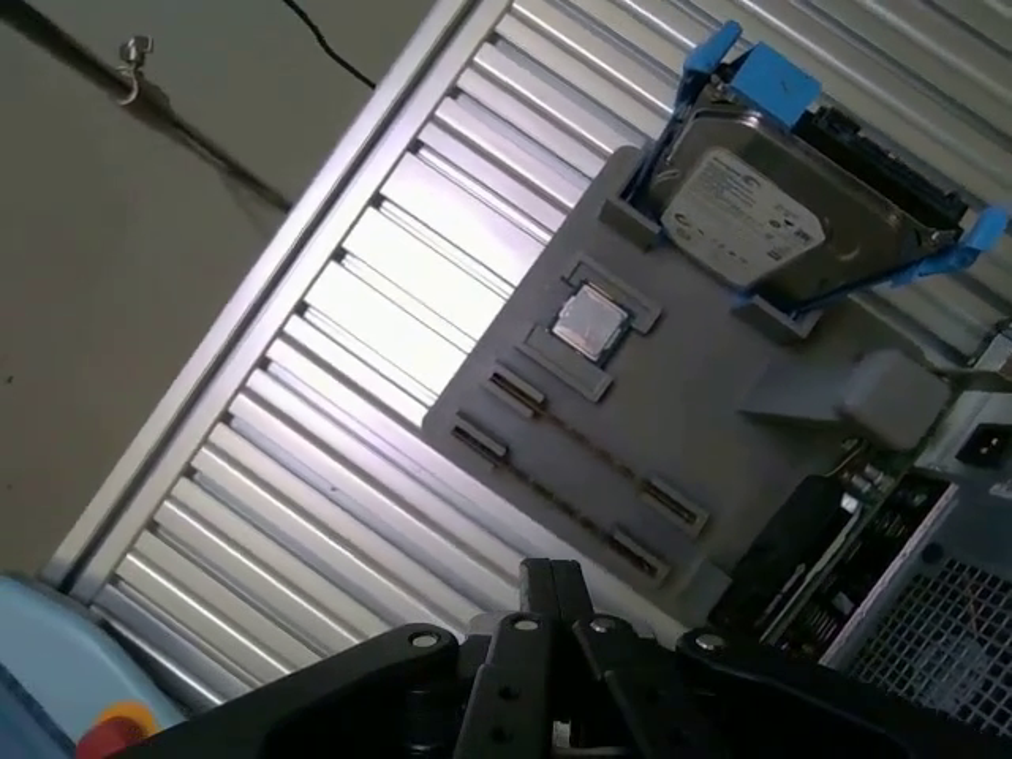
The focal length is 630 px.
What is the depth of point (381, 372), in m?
0.370
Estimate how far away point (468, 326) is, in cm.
36.6
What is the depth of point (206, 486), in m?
0.374
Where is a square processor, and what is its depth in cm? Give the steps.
Pixel: (592, 320)
Endpoints: (564, 304), (616, 340)
Size in the image = sqrt((616 - 564)^2 + (340 - 304)^2) = 63 px
Actual size: about 3.5 cm
Depth = focal length * actual size / size in the image = 630 * 3.5 / 63 = 35.0 cm
